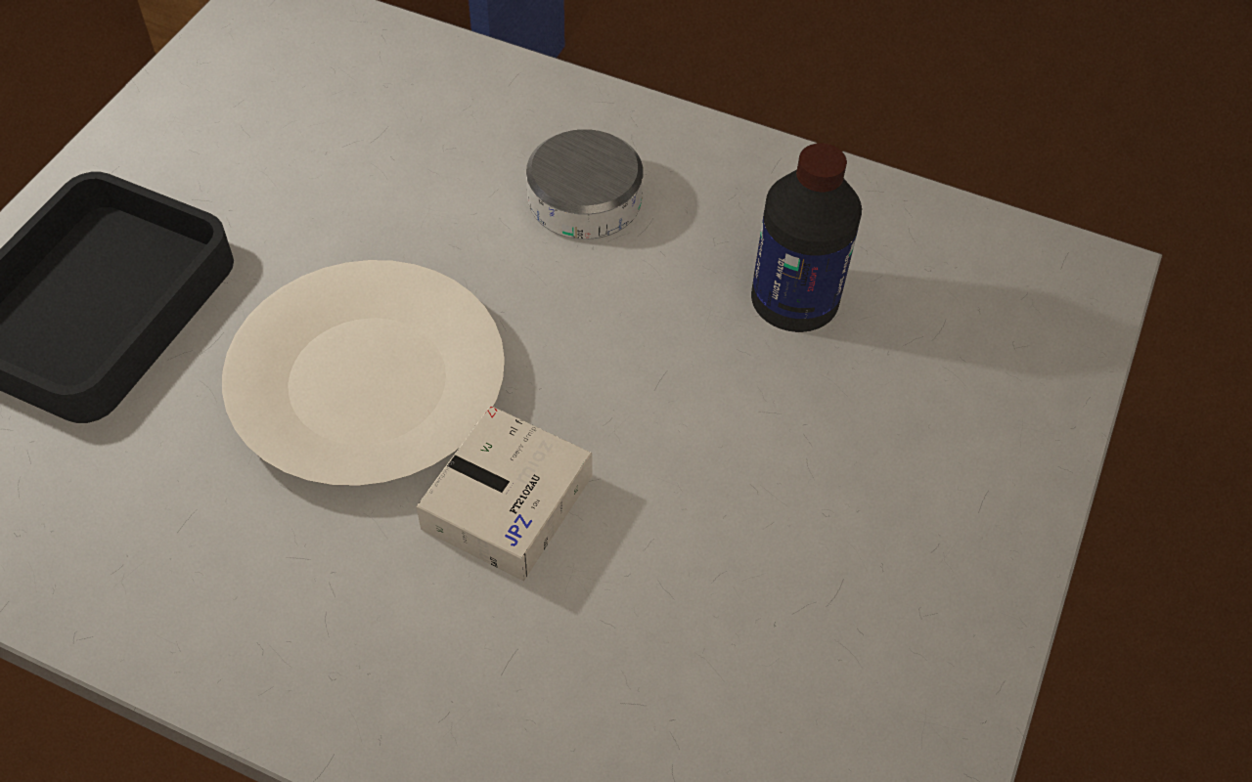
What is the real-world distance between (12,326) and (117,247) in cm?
9.1

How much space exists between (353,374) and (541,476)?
0.16 m

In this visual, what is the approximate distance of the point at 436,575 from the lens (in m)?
0.81

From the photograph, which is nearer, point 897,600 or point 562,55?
point 897,600

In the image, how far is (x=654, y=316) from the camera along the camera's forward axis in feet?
3.05

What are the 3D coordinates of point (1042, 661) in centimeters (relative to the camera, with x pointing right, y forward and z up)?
(24.6, 78.5, -16.0)

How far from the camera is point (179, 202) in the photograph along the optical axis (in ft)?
3.07

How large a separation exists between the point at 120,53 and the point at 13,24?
22.8 centimetres

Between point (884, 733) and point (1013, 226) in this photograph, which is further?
point (1013, 226)

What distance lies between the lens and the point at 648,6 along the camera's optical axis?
8.425 ft

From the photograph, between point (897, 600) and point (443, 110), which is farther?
point (443, 110)

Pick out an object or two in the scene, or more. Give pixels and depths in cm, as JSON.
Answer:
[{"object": "can", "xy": [584, 184], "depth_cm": 95.2}, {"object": "plate", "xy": [362, 372], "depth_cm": 88.9}]

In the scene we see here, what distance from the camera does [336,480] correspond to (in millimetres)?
823

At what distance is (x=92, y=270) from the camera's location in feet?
3.07

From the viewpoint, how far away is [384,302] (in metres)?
0.92

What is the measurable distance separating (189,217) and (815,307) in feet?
1.45

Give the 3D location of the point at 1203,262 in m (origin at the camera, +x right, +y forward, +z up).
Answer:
(0.964, 2.221, 0.215)

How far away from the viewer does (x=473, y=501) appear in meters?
0.80
